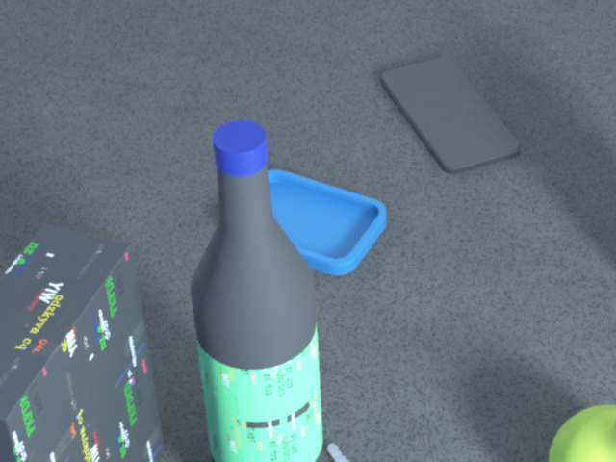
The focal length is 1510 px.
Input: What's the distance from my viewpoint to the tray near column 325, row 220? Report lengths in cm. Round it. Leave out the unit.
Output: 124
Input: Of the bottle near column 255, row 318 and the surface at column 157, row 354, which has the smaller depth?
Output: bottle near column 255, row 318
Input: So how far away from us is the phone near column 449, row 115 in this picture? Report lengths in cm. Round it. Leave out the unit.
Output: 133
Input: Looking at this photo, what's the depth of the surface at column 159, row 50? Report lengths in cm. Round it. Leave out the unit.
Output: 144
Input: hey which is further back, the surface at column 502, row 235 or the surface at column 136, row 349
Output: surface at column 502, row 235
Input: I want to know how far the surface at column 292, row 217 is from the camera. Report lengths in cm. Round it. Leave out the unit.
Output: 125
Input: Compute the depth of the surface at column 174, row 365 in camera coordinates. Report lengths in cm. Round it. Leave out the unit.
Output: 113
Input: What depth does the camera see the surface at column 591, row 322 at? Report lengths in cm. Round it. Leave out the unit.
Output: 115
